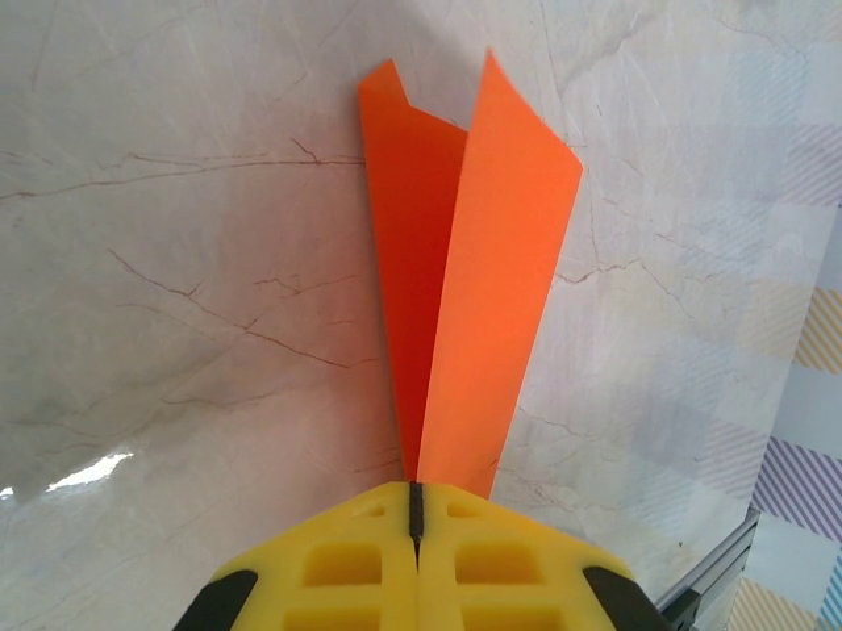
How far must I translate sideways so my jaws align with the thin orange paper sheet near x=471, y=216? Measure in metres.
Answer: right 0.013 meters
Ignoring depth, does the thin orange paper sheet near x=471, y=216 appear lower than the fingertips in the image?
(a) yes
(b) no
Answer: b
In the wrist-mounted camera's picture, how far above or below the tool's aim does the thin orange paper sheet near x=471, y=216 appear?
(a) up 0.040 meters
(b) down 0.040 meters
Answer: a
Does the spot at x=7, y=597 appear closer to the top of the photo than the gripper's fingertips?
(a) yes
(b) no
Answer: b
